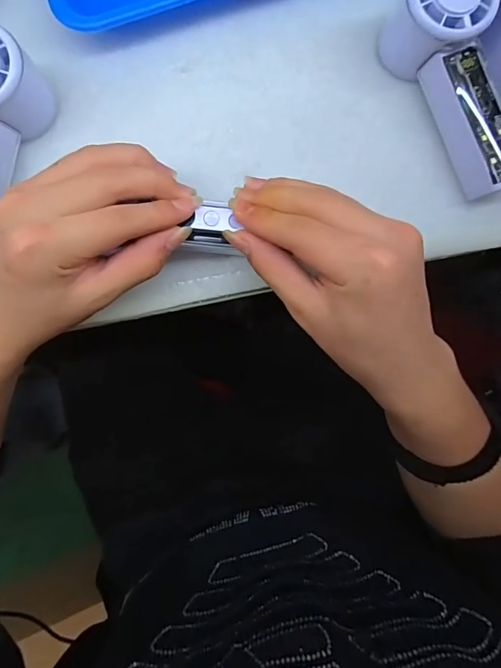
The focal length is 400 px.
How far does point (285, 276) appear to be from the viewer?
0.749 ft

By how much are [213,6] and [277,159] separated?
12.8 centimetres

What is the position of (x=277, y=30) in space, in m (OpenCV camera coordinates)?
(0.021, -0.234, 0.276)

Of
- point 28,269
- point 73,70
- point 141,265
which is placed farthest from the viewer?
point 73,70

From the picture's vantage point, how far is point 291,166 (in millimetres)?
280

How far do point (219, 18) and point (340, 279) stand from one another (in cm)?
23.3

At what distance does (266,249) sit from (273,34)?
0.614ft

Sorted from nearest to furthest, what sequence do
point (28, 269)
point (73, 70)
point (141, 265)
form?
1. point (28, 269)
2. point (141, 265)
3. point (73, 70)

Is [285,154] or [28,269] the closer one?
[28,269]

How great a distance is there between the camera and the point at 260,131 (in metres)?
0.28

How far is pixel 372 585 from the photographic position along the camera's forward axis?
1.053ft

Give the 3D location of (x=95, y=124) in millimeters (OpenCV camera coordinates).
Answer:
(-115, -158, 273)

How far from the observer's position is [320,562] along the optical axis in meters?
0.35

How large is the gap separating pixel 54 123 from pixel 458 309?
1.590 feet

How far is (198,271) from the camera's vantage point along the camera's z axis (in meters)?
0.28

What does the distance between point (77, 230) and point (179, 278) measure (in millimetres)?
100

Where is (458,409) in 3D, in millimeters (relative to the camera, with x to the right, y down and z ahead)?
(133, 45, 276)

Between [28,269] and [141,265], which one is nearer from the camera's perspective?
[28,269]

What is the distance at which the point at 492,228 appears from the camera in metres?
0.29

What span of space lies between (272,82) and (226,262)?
14.3cm

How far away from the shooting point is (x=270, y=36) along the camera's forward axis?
0.907ft

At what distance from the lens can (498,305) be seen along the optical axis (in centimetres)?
47.2

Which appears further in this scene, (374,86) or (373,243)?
(374,86)
